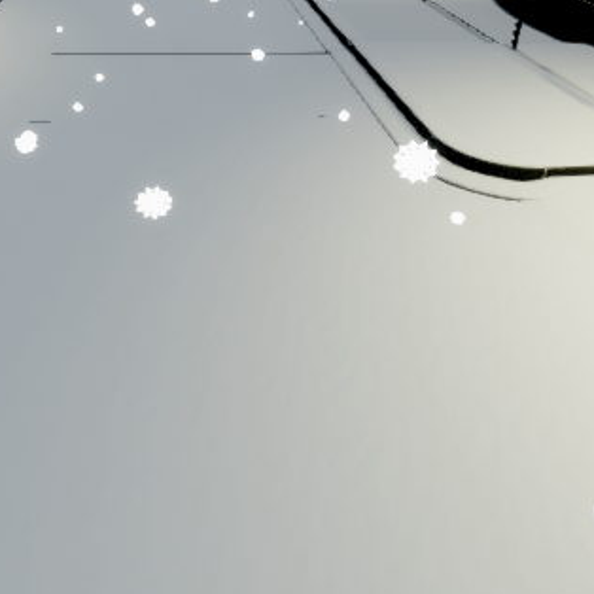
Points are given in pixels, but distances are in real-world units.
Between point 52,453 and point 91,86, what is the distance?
665 cm

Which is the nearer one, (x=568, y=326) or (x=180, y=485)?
(x=180, y=485)

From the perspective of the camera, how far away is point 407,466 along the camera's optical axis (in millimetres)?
4084

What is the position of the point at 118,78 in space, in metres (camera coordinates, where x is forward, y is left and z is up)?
(9.34, 2.83, 3.50)

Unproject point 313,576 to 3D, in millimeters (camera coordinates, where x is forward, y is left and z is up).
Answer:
(3566, -105, -1429)

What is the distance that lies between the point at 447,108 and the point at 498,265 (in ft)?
11.4

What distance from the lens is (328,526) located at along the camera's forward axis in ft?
12.4

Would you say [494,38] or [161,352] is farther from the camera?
[494,38]

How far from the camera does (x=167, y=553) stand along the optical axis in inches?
144

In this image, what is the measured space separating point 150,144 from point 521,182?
4.61m

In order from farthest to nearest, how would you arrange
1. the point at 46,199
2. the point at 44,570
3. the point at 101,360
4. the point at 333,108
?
the point at 333,108 → the point at 46,199 → the point at 101,360 → the point at 44,570

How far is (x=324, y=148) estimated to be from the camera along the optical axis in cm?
766

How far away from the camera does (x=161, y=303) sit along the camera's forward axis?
205 inches

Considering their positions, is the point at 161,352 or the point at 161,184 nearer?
the point at 161,352

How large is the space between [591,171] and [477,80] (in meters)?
3.10

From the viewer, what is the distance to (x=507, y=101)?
863cm

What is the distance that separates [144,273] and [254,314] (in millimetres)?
1118

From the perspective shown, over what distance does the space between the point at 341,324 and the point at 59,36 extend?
9.10 m

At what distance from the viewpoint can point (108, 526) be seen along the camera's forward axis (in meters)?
3.77

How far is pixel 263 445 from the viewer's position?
4.18m

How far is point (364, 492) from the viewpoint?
12.9 feet

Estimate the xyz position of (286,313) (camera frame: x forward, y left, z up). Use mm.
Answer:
(5169, 70, -93)

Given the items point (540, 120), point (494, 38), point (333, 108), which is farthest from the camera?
point (494, 38)
